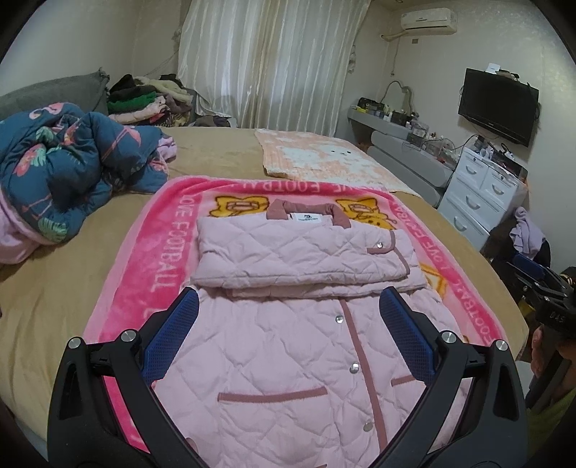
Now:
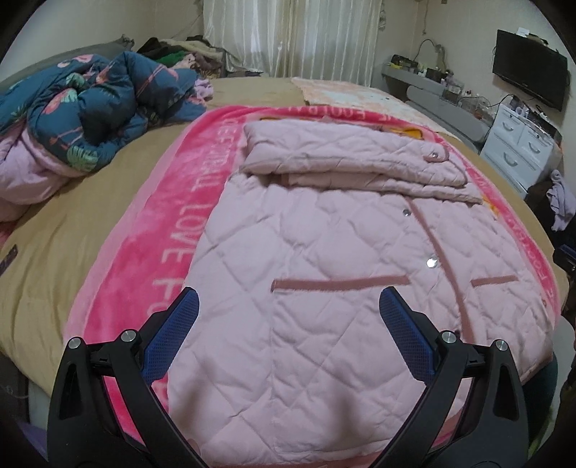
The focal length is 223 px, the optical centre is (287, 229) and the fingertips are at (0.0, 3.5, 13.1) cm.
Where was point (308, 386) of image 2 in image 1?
[246, 461]
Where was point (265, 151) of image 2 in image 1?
[211, 265]
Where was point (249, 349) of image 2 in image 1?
[205, 438]
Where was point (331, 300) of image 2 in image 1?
[259, 409]
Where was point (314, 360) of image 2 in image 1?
[249, 446]
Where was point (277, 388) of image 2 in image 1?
[226, 460]
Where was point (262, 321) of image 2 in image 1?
[213, 420]
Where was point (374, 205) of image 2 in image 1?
[308, 317]
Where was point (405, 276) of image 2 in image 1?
[323, 387]
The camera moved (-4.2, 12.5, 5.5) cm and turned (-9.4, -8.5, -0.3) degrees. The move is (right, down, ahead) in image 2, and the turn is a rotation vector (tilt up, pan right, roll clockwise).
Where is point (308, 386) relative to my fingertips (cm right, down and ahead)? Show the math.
Match in image 1: (246, 461)
Lens distortion: too large to triangulate
Depth ~ 14.1 cm
Right of the camera ~ 1.6 cm
Down from the camera ~ 12.3 cm
Offset = (right, down, depth) - fingertips = (1.6, 12.3, 14.1) - (0.0, 3.5, 13.1) = (1.6, 8.8, 1.0) cm
If I closed now, would that point be between the fingertips? no
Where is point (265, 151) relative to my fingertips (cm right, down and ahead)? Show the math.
Match in image 1: (211, 265)
Lens distortion: too large to triangulate
Depth ~ 33.9 cm
Right of the camera ~ -3.5 cm
Down from the camera ~ -12.5 cm
Offset = (right, down, depth) - fingertips = (-3.5, -12.5, 33.9) - (0.0, 3.5, 13.1) = (-3.5, -16.0, 20.8) cm
If I closed now, would that point be between the fingertips? no
